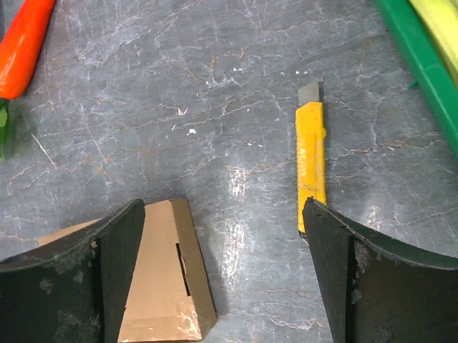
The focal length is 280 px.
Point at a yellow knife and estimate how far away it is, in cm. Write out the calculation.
Position in the image: (312, 157)
Edge pixels: (296, 157), (325, 156)
Size in pixels = √((325 − 296)² + (157 − 156)²) = 29 px
Real size ≈ 2.3 cm
Depth = focal length × real size / size in pixels = 280 × 2.3 / 29 = 22.2 cm
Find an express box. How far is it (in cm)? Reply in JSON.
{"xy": [161, 279], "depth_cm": 26.9}
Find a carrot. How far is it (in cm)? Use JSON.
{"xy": [25, 43], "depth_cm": 35.1}
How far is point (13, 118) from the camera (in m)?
0.401
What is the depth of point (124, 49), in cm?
32.2
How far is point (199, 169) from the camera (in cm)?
29.0
